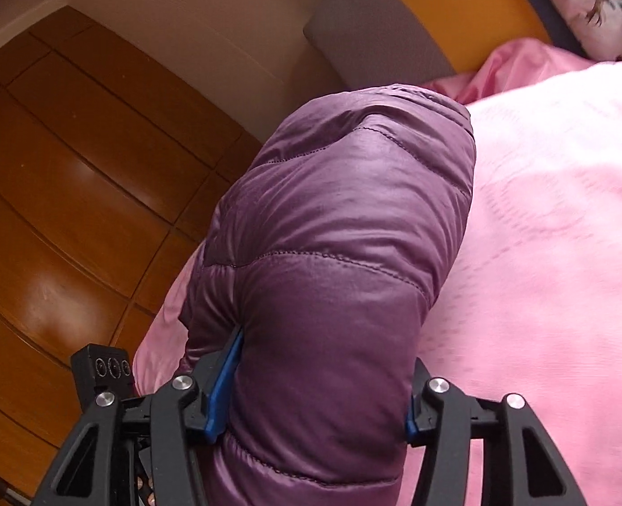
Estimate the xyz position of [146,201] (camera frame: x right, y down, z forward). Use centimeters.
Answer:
(-77.5, -25.1, 112.1)

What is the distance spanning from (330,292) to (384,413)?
4.3cm

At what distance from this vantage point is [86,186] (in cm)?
92.7

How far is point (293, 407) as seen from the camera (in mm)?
76

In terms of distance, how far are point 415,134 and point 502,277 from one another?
12.0 centimetres

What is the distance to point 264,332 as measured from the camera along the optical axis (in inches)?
3.61

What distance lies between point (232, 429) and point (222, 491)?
0.085 feet

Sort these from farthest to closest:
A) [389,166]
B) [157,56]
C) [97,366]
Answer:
[157,56], [97,366], [389,166]

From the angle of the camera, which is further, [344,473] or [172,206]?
[172,206]

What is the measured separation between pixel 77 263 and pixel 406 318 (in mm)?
1305

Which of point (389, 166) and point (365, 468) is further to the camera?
point (389, 166)

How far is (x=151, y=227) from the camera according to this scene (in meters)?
1.13

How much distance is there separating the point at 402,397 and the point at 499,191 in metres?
0.21

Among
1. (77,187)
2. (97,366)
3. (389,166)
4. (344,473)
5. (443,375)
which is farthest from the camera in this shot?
(77,187)

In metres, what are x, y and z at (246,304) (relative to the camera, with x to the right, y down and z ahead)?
(-0.025, 0.020, 0.103)

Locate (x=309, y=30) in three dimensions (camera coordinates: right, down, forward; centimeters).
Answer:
(-0.2, -82.6, 77.0)

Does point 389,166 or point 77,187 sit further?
point 77,187

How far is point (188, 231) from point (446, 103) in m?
1.30

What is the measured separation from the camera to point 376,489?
6.5cm

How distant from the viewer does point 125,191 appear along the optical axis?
1057mm

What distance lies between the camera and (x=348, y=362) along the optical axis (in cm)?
7.7

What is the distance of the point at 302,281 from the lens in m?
0.09

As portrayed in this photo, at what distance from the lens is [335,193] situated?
3.95 inches
